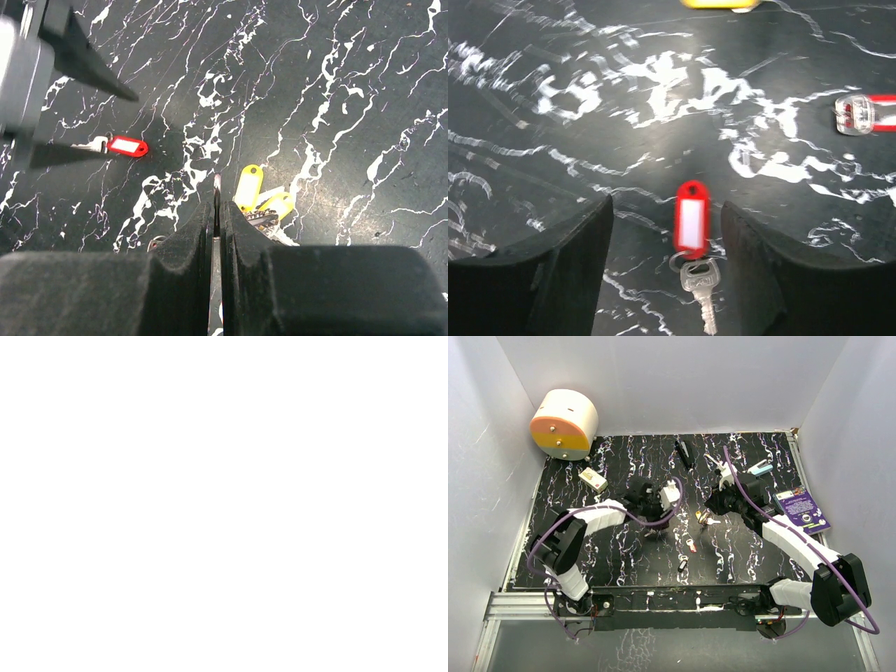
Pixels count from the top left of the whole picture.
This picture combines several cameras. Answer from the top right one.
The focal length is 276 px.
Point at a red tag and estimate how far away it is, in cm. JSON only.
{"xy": [691, 220], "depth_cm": 17.1}
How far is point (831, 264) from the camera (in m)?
0.063
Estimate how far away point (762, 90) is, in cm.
17.3
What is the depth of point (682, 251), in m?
0.177
